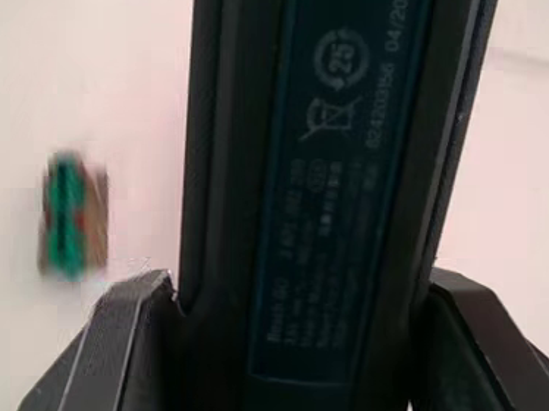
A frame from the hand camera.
Guess how far point <303, 50> is from the lens.
1) 132 mm
2) 14 mm
3) 29 mm
4) 62 mm
-> 4
What's the camera's distance to the electric screwdriver at <326, 200>?
1) 65 mm
2) 42 mm
3) 18 mm
4) 27 mm
-> 1
how far point <542, 372> from point <140, 308>
1) 49 mm
2) 28 mm
-> 1
depth from camera for point <238, 229>
1) 68 mm
2) 98 mm
-> 1
So how far away from us is point <206, 222> in this picture?
1) 153 mm
2) 71 mm
3) 33 mm
4) 328 mm
-> 2
Find the distance between point <492, 360> and the electric screwdriver at <326, 200>.
1) 49 mm
2) 26 mm
-> 2
I want to know how far point <303, 50> is from point <238, 229>.
1) 21 mm
2) 43 mm
-> 1
